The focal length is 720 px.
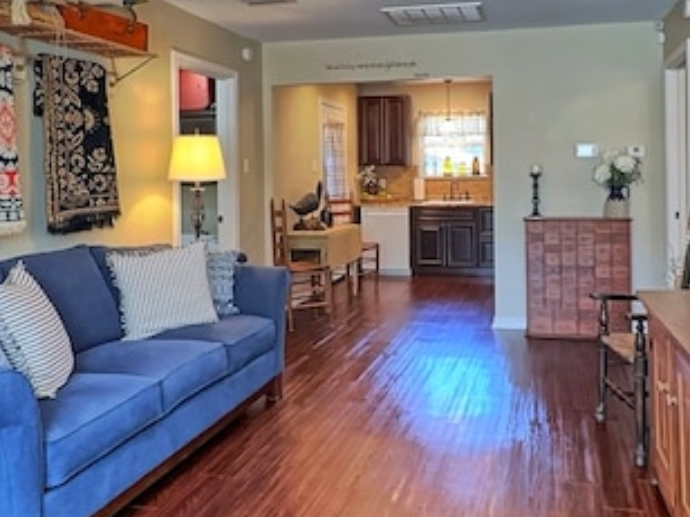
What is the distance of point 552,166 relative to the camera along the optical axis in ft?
18.7

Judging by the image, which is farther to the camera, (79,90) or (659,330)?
(79,90)

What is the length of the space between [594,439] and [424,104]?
645cm

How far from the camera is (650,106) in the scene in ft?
17.7

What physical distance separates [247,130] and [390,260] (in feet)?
11.0

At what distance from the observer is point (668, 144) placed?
500cm

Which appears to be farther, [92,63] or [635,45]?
[635,45]

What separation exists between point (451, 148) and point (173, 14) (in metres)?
5.10

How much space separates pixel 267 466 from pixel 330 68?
3857mm

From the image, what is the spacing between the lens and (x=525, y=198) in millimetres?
5793

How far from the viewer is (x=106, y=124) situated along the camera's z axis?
4126 millimetres

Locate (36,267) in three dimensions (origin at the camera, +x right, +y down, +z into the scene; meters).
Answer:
(-1.35, 0.02, 3.36)

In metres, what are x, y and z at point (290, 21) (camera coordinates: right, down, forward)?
(-0.41, -1.81, 5.35)

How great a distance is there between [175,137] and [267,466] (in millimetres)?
2424

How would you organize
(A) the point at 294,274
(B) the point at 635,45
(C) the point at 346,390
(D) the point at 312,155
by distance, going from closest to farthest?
(C) the point at 346,390
(B) the point at 635,45
(A) the point at 294,274
(D) the point at 312,155

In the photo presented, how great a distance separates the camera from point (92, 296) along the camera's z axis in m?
3.55

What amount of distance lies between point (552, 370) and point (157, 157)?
114 inches

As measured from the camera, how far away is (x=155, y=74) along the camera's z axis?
4685mm

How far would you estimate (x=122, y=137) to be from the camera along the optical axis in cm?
437

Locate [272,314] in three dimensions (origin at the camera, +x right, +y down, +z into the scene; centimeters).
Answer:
(-39, 29, 407)

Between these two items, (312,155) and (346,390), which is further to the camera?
(312,155)

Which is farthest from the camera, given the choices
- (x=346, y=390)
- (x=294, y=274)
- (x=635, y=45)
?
(x=294, y=274)

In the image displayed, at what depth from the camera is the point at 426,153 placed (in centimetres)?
935
